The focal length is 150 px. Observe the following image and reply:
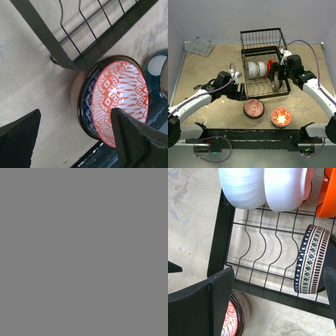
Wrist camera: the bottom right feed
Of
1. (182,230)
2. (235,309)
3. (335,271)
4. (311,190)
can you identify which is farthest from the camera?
(182,230)

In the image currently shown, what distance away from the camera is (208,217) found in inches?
16.19

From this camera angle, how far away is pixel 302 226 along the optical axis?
0.296m

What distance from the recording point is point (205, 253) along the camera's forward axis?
418 mm

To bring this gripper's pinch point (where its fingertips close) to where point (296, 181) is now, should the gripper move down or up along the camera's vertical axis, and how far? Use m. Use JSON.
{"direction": "up", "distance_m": 0.119}

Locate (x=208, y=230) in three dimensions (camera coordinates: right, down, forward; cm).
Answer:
(-10.6, -5.4, 41.1)

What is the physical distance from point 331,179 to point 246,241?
22.5 cm

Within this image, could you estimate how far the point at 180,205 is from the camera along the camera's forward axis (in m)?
0.454

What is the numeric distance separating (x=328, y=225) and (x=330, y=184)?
0.367ft

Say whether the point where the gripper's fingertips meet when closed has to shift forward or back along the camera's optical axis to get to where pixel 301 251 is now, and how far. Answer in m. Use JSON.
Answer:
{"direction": "forward", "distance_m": 0.042}

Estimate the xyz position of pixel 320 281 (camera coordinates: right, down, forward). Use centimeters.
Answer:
(9.0, 3.9, 18.9)

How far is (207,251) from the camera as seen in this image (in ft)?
1.361

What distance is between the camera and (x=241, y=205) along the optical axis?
0.271m

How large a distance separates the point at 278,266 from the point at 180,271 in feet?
0.664

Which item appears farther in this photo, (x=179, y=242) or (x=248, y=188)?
(x=179, y=242)

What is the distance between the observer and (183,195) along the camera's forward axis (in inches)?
17.68

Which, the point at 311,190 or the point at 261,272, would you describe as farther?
the point at 261,272

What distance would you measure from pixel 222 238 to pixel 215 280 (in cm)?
22.7

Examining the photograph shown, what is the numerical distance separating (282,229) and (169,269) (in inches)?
9.41

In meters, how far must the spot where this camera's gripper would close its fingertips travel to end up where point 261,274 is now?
0.198

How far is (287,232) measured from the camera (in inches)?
12.08

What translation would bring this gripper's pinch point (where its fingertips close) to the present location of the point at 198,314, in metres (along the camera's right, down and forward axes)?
(-0.056, 0.018, -0.055)

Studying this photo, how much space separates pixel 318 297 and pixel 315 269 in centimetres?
13.2

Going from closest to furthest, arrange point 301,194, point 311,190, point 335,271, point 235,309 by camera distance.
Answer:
point 335,271 → point 301,194 → point 311,190 → point 235,309

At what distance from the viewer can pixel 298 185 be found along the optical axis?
0.214 metres

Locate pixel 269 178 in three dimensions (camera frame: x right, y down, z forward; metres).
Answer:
(0.025, -0.104, 0.214)
